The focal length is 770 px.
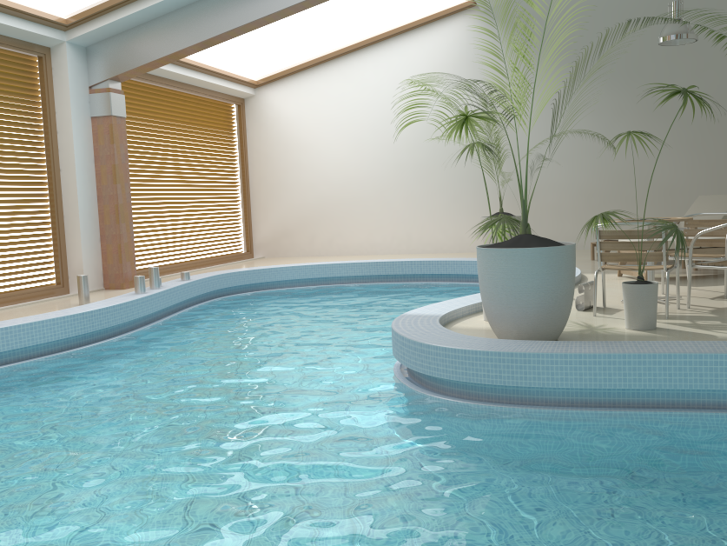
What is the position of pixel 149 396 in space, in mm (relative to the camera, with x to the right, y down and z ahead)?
(-1429, 829, 5225)

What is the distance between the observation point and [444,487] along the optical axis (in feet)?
10.9

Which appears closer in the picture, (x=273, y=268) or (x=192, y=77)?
(x=273, y=268)

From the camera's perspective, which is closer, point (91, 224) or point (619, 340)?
point (619, 340)

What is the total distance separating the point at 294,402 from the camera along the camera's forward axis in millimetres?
4887

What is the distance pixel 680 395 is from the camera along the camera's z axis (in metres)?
4.29

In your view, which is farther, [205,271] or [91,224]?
[205,271]

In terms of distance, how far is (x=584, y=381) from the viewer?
432 centimetres

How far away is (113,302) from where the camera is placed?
7830mm

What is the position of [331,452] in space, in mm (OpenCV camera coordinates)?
(-159, 895, 3863)

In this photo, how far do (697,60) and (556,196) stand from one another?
3.08m

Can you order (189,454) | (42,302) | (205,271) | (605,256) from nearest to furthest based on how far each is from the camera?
(189,454) → (605,256) → (42,302) → (205,271)

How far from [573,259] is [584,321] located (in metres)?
1.01

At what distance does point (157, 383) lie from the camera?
561 centimetres

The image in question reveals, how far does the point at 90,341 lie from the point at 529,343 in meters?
4.61

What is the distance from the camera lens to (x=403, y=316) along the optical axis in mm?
6006

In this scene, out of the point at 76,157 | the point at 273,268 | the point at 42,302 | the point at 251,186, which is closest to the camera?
the point at 42,302

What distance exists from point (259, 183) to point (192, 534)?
1202 cm

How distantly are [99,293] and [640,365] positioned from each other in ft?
23.7

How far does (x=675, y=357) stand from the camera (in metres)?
4.19

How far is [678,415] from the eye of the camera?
4.17 metres

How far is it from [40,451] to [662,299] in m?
5.13

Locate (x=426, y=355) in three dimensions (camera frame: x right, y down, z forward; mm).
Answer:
(395, 517, 4852)
